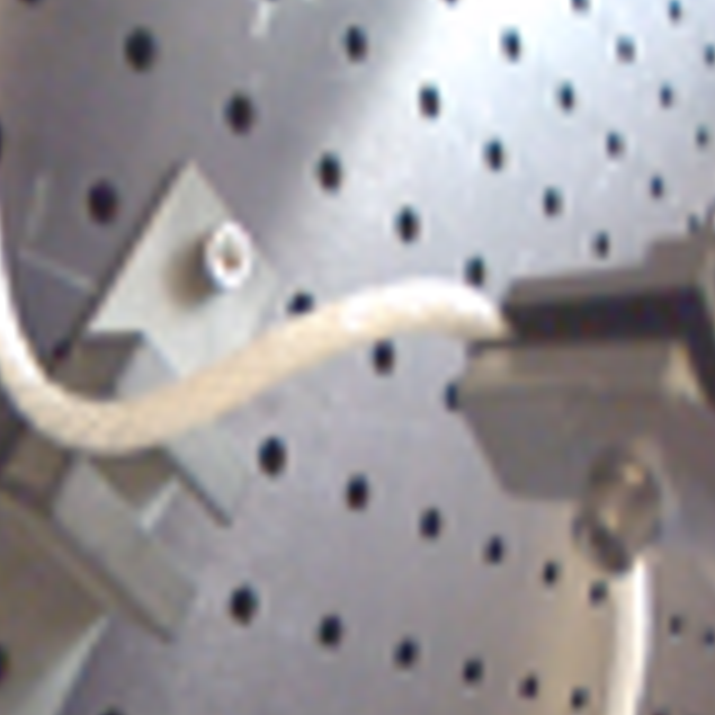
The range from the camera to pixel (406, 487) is 8.9 in.
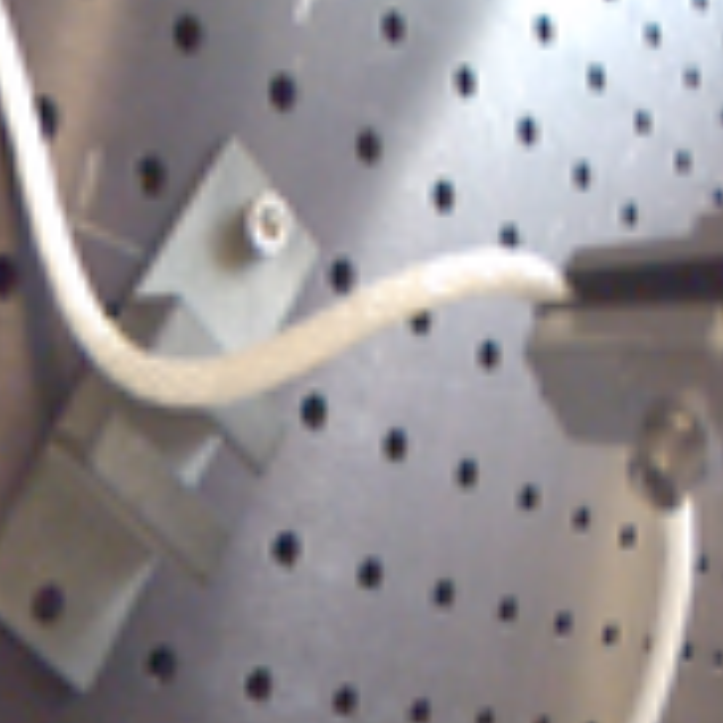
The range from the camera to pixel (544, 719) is 9.7 in.
